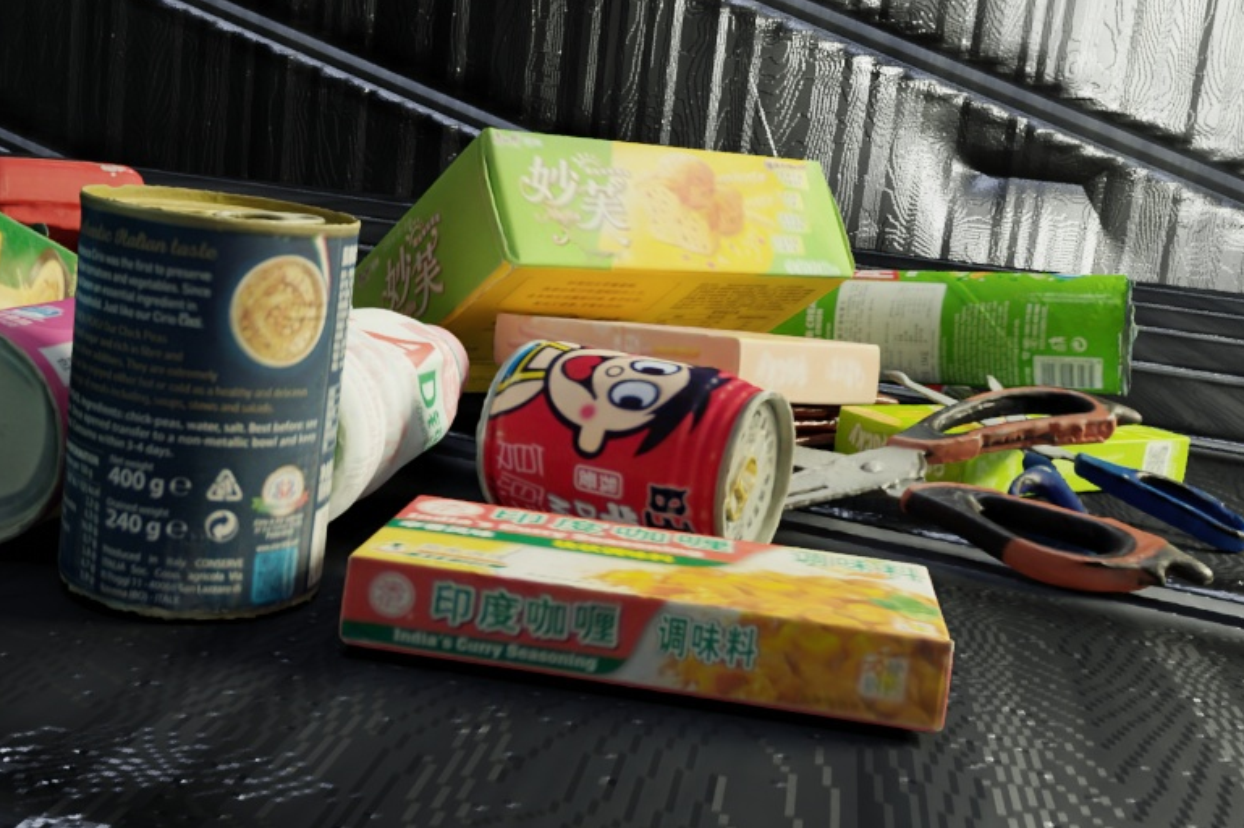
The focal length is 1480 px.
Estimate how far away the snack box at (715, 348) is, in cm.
64.0
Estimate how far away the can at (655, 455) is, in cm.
51.2
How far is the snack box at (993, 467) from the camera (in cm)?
71.8
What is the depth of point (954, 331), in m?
0.837
